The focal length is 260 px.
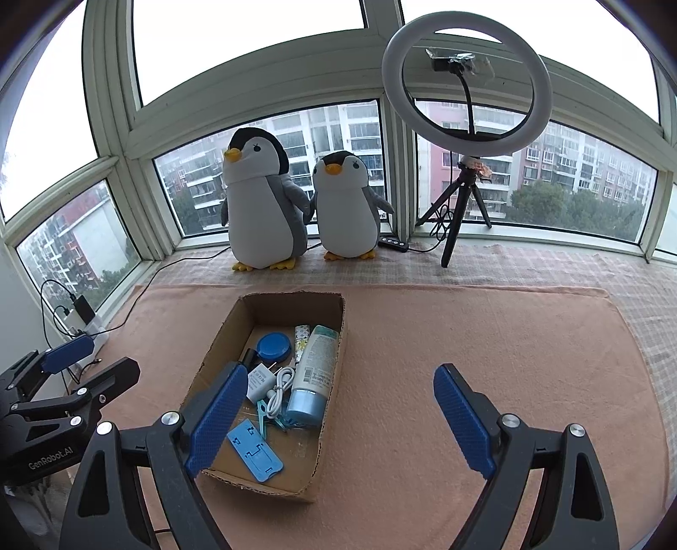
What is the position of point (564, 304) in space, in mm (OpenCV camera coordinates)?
(410, 19, 346)

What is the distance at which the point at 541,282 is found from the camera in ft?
1.313

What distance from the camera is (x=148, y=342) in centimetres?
41.6

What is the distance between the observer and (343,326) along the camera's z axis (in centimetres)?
31.1

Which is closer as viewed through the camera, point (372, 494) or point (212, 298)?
point (372, 494)

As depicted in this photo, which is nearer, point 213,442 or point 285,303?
point 213,442

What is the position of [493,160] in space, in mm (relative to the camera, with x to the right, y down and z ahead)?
(338, -292, 445)

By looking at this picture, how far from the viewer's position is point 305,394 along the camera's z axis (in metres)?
0.264

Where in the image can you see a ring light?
(466, 85)

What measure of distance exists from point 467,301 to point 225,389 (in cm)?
40.0

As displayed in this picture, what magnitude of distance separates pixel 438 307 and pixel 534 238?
366 mm

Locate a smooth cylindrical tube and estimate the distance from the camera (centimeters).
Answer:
(316, 372), 28.7 centimeters

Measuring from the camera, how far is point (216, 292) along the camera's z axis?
0.505 metres

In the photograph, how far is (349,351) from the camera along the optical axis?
1.174 feet

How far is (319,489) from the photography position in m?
0.219

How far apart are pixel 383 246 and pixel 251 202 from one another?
11.35 inches

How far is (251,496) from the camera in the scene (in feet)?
0.703

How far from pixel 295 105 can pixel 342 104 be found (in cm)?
9.3
